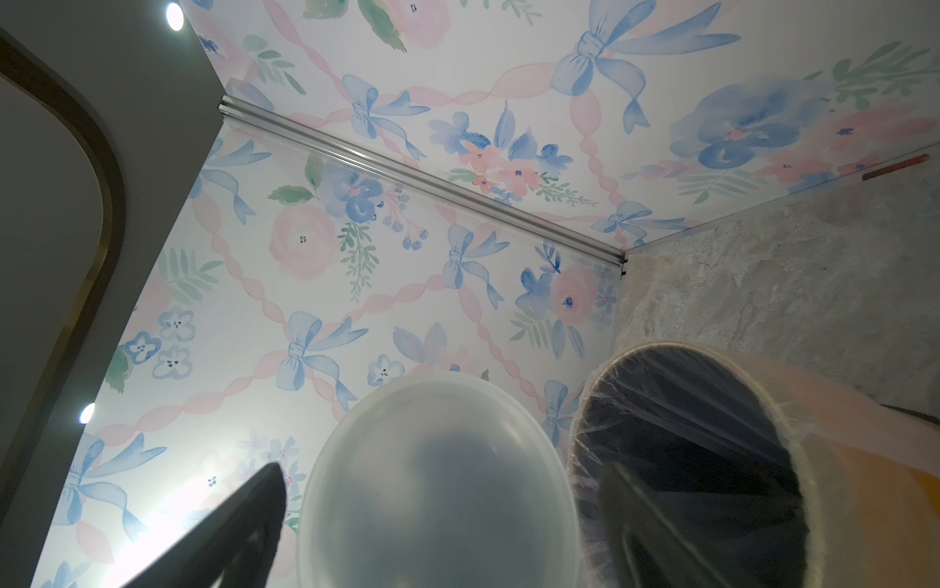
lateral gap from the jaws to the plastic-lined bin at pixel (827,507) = Right by 20 cm.
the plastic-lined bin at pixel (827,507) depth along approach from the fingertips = 5 cm.
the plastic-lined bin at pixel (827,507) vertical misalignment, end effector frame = Down by 8 cm.
